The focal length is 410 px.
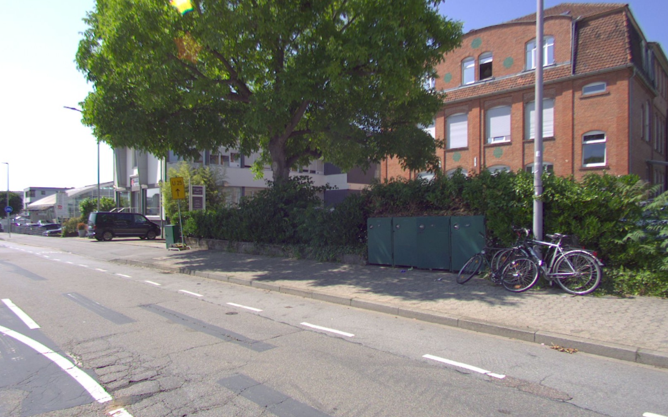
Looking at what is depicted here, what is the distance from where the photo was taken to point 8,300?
737 cm

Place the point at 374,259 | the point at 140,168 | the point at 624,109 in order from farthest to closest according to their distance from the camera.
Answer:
1. the point at 140,168
2. the point at 624,109
3. the point at 374,259

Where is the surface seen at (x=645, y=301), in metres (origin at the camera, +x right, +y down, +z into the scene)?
(4.71, 1.38, 6.62)

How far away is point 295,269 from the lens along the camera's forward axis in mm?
11300

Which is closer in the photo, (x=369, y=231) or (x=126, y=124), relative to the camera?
(x=369, y=231)

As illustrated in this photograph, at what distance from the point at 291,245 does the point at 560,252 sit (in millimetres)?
7627

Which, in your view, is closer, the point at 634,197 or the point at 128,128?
the point at 634,197

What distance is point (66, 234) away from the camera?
35830mm

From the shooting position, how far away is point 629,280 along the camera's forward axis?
716cm

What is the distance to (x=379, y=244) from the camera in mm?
10758

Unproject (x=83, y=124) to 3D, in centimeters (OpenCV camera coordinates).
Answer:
(-885, -289, 1404)

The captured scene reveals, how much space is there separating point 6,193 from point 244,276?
7522cm

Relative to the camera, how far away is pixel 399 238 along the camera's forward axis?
10.4 meters

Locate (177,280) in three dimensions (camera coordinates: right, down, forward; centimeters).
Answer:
(-409, 184, 1051)

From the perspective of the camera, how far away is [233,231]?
15.2 metres

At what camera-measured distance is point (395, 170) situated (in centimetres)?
3468

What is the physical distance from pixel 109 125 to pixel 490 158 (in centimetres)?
2454

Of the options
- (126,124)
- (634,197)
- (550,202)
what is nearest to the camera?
(634,197)

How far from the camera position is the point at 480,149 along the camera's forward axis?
30.0m

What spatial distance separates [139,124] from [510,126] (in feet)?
78.8

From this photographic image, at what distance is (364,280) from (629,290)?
467 centimetres

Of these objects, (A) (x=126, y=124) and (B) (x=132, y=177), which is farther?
(B) (x=132, y=177)

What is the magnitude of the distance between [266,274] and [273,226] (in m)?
3.27
